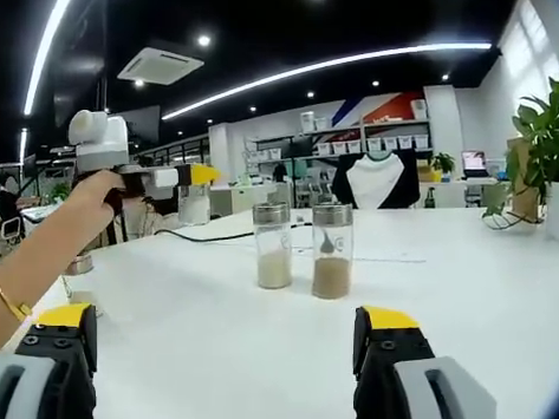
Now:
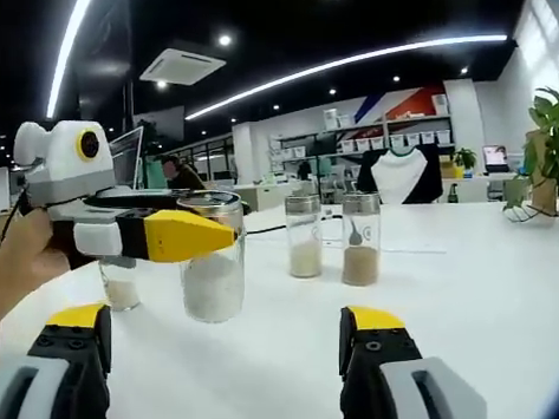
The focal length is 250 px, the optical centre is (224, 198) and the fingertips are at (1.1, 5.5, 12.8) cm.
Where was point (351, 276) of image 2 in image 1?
[321, 288]
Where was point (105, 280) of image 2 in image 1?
[69, 291]
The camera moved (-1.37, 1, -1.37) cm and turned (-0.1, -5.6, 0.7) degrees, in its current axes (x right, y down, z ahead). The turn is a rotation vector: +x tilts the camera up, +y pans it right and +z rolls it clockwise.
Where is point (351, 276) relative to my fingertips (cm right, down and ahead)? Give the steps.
Match in image 1: (321, 288)
Lens distortion: too large to triangulate
Estimated depth ~ 29.5 cm
Right of the camera ~ 17.1 cm
Down from the camera ~ 10.6 cm
Offset = (right, down, depth) - fingertips = (17.1, 10.6, 29.5) - (1.1, 5.5, 12.8) = (16.0, 5.1, 16.7) cm
Would closing now pinch that exact spot? no
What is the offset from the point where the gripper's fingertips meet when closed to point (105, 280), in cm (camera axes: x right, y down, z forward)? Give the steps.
Match in image 1: (69, 291)
Lens distortion: too large to triangulate
Estimated depth ~ 28.3 cm
Right of the camera ~ -15.3 cm
Down from the camera ~ 10.5 cm
Offset = (right, down, depth) - fingertips = (-15.3, 10.5, 28.3) - (1.1, 5.5, 12.8) = (-16.4, 5.0, 15.5) cm
Would closing now pinch that exact spot? no
